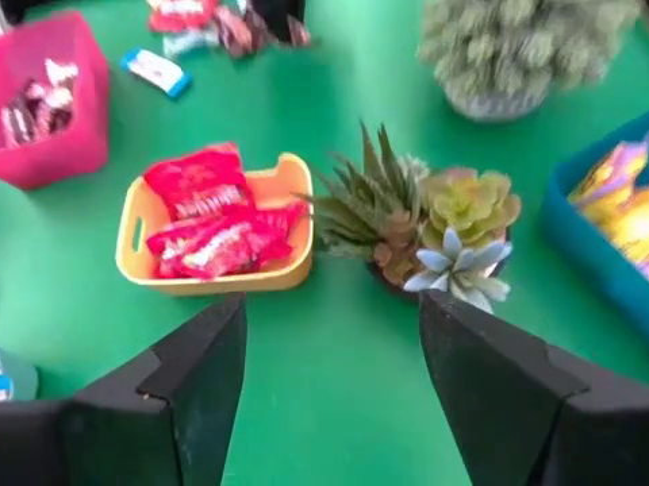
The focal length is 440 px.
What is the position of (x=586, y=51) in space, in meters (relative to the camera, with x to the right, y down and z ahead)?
(0.178, -0.131, 0.314)

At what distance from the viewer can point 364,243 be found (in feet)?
0.96

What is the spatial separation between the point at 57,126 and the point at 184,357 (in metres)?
0.46

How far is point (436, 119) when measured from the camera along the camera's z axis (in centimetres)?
42.3

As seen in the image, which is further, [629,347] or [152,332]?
[152,332]

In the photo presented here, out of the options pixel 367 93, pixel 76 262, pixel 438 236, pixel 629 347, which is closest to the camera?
pixel 438 236

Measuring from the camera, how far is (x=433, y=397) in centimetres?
31.8

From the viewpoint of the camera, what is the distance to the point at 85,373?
0.36m

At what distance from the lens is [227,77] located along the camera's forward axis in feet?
1.59

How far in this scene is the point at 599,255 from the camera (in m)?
0.30

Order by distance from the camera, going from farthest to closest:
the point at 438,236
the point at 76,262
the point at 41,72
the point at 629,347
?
the point at 41,72, the point at 76,262, the point at 629,347, the point at 438,236

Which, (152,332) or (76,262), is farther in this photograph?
(76,262)

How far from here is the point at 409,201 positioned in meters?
0.29

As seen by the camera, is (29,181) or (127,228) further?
(29,181)

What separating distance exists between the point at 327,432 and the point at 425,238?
0.16m

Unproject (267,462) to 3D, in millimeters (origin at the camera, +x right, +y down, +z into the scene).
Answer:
(-41, 157, 311)

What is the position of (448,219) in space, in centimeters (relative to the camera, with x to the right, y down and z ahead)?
(7.8, -1.5, 28.8)

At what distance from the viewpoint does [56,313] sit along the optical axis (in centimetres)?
38.4

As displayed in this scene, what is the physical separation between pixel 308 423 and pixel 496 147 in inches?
11.10

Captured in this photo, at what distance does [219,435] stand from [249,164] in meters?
0.37

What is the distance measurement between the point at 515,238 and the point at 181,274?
266 mm

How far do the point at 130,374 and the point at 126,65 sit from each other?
1.776 feet

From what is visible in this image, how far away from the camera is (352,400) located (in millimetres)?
323
